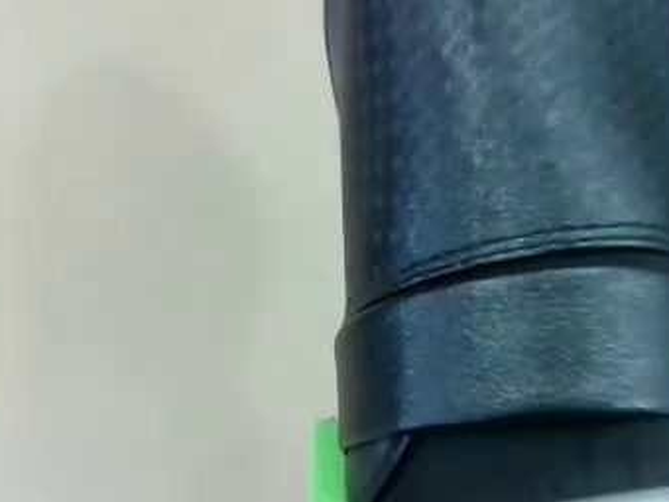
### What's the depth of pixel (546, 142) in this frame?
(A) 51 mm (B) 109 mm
B

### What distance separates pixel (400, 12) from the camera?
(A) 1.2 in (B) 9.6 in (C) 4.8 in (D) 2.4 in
C

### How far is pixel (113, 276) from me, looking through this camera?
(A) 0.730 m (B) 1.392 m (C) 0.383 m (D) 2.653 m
C

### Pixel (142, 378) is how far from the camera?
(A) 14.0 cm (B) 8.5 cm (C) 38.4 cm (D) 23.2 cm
C

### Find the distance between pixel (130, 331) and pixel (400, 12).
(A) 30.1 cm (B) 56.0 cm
A

